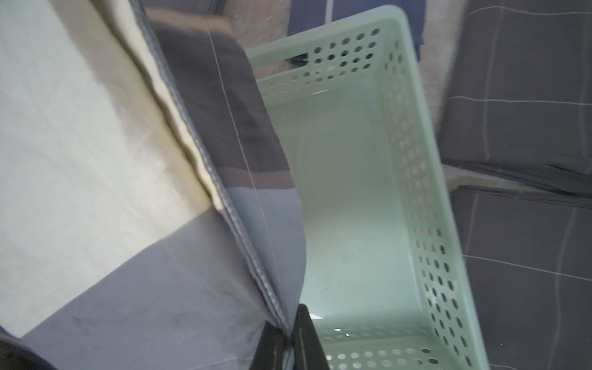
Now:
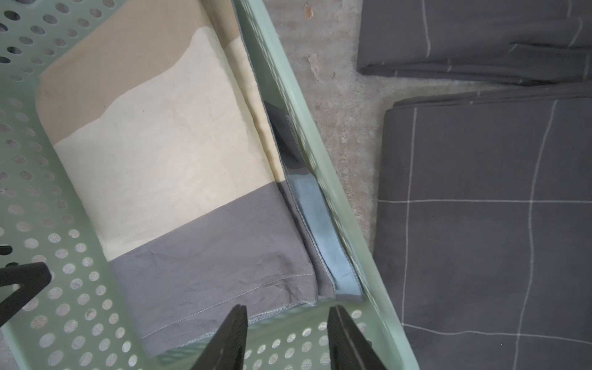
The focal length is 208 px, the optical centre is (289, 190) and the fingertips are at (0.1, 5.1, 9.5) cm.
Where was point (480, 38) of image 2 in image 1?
[523, 156]
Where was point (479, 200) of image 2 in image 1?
[518, 265]
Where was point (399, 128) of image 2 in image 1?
[462, 203]
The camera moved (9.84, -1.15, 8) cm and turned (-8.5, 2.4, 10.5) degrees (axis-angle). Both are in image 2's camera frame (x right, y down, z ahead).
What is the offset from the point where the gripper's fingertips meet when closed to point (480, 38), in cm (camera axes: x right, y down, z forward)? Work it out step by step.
Same point in image 1: (523, 156)
Lens distortion: small, but non-square pixels can throw off triangulation
Depth ≈ 15.2 cm
Right of the camera ≈ 14.0 cm
Down from the camera ≈ -10.4 cm
From the fingertips = (right, down, depth) - fingertips = (14.0, -10.4, 15.2) - (0.1, 5.1, 9.5) = (13.9, -15.5, 5.7) cm
Is that point where the fingertips would close? no
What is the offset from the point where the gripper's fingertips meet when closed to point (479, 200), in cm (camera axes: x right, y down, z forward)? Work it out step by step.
Same point in image 1: (518, 265)
Lens distortion: small
Corrected for the turn = (518, 265) rotated by (8.5, -2.4, -10.5) degrees = (500, 191)
Disparity in x = 500 - 479 = 21 px
Pixels from centre = 500 - 289 = 211 px
Depth = (focal length · move right - pixels from centre · move ahead) / disparity = (208 · 9.84 - 211 · 8) / 21 = (2046.72 - 1688) / 21 = 358.72 / 21 = 17.1 cm
Right of the camera = (x - centre x) · depth / focal length = (479 - 289) · 17.1 / 208 = 15.6 cm
Down from the camera = (y - centre y) · depth / focal length = (200 - 190) · 17.1 / 208 = 0.8 cm
From the fingertips = (right, down, depth) - fingertips = (15.6, 0.8, 17.1) - (0.1, 5.1, 9.5) = (15.5, -4.3, 7.6) cm
Is that point where the fingertips would close? no
